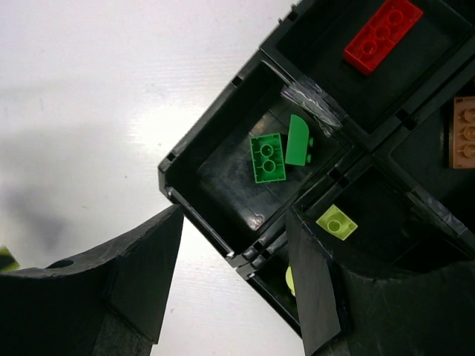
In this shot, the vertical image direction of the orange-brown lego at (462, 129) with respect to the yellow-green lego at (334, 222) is up.
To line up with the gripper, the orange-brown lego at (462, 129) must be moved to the left in this image.
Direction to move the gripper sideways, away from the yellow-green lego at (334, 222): left.
